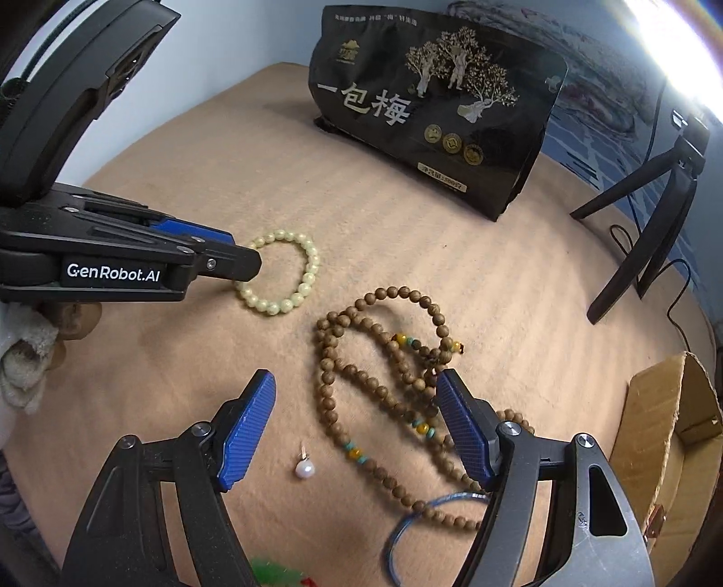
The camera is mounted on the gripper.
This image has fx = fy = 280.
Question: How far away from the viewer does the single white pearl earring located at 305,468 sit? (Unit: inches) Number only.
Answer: 4.4

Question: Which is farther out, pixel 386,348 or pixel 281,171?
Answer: pixel 281,171

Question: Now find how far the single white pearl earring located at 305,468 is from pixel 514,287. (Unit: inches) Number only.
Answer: 6.7

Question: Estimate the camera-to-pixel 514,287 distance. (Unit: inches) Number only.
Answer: 6.8

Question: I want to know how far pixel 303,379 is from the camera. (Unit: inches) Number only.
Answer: 5.4

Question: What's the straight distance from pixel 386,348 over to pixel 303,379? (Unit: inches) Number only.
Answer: 1.8

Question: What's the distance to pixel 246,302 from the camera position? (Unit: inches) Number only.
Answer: 6.2

